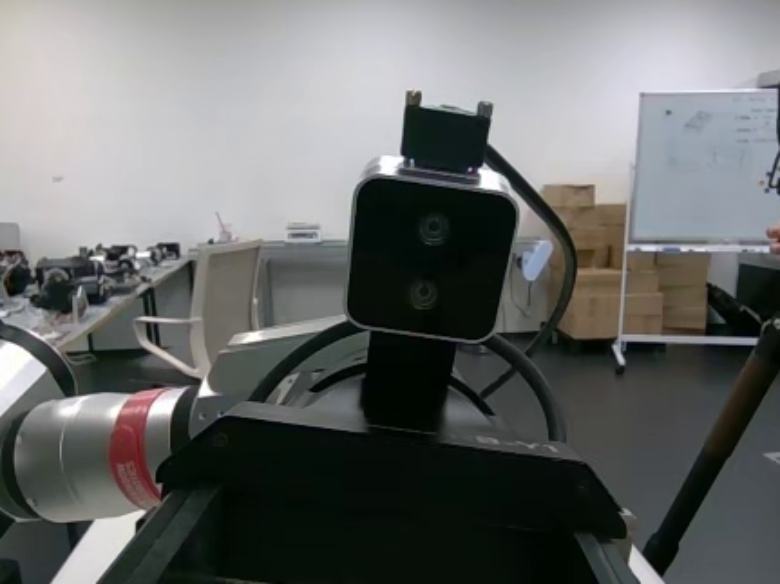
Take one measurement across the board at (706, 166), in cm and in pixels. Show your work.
Physical size ≈ 88.7 cm
Endpoints: (706, 93), (706, 243)
Size in pixels = 243 - 93 = 150 px
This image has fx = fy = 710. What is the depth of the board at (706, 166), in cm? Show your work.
Distance from the camera = focal length · physical size / size in pixels = 710 · 88.7 / 150 = 419.8 cm
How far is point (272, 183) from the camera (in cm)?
483.5
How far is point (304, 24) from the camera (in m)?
4.650
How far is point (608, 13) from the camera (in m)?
4.886
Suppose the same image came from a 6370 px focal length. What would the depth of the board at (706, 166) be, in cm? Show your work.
Distance from the camera = focal length · physical size / size in pixels = 6370 · 88.7 / 150 = 3766.8 cm
